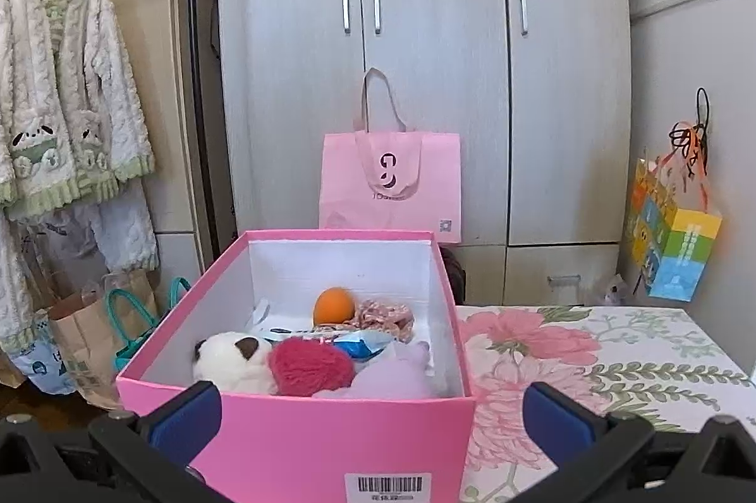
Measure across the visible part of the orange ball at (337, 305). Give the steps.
Physical span ~ 4.5 cm
Opposite edges: (313, 307), (355, 304)
Span in pixels = sqrt((355 - 313)**2 + (307 - 304)**2) = 42 px
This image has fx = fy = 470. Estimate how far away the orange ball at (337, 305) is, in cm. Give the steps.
Depth = focal length * physical span / span in pixels = 470 * 4.5 / 42 = 50.4 cm
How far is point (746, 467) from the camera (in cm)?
6.3
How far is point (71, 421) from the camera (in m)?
1.233
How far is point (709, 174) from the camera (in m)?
0.738
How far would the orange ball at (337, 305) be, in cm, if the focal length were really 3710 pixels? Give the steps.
Depth = focal length * physical span / span in pixels = 3710 * 4.5 / 42 = 397.5 cm
